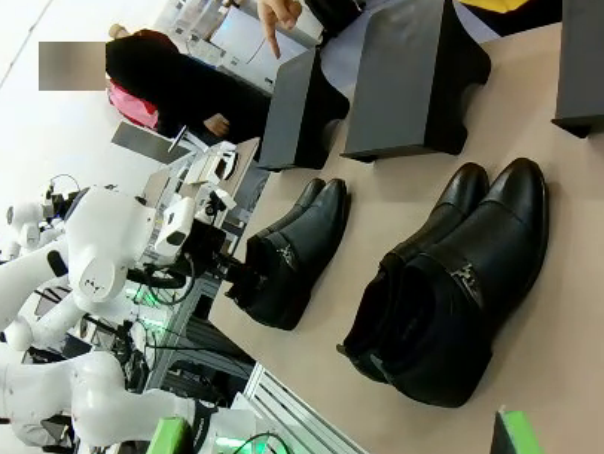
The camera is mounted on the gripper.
How far from the camera would you say the point at x=499, y=249 is? Answer in centimetres. Answer in a sentence.
From the lens, the point at x=499, y=249 is about 48.7 cm away.

Depth reading at the point at x=299, y=115? Answer in centimetres. Answer in a sentence.
Judging by eye, the point at x=299, y=115 is 104.5 cm from the camera.

quick q: the point at x=131, y=334 farther from cam than the point at x=197, y=39?
No.

